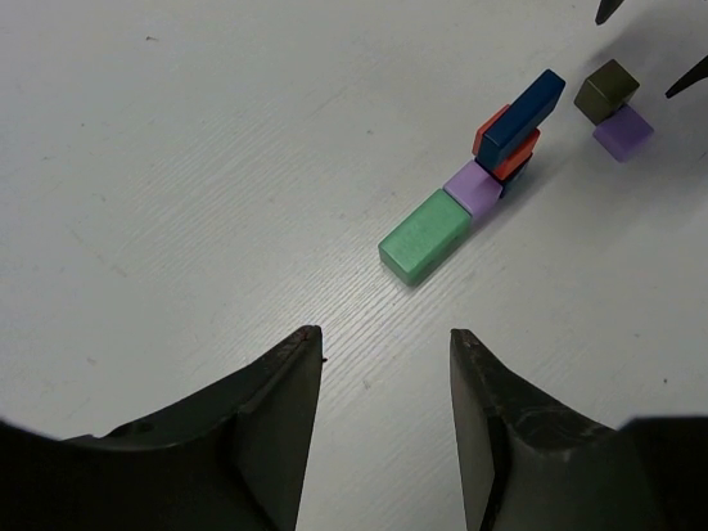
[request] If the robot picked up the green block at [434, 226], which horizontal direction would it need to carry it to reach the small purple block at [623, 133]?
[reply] Right.
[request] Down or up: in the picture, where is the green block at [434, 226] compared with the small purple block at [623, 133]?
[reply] Down.
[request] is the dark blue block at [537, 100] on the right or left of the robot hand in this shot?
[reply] Right.
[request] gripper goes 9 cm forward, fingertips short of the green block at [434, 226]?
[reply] Yes.
